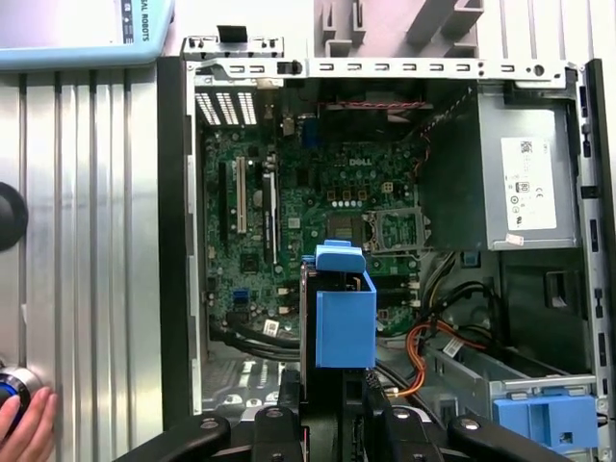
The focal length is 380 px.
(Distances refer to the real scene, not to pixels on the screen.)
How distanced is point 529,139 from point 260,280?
0.978 feet

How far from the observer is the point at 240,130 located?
0.440 m

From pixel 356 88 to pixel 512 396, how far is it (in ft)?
0.901

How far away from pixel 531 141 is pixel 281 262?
0.892 ft

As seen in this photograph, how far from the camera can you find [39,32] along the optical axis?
1.395ft

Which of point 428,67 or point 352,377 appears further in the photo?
point 428,67

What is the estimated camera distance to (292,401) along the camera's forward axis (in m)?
0.122

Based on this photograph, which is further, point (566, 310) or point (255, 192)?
point (255, 192)

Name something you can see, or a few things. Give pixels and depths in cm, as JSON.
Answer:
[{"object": "disk", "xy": [346, 313], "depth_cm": 12.5}, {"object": "blue caddy", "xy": [549, 423], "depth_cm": 29.3}]

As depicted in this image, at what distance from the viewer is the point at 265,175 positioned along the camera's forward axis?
37.5cm

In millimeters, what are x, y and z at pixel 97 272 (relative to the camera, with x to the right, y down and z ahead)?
(-244, 44, 438)

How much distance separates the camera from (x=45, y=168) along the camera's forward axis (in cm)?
44.0

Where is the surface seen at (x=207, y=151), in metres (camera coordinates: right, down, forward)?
(-0.115, -0.096, 0.436)

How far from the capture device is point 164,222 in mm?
276

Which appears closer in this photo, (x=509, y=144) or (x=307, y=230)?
(x=509, y=144)

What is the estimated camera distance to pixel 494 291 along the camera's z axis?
18.02 inches

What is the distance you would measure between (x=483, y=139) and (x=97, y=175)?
41.4 cm

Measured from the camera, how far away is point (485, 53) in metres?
0.489
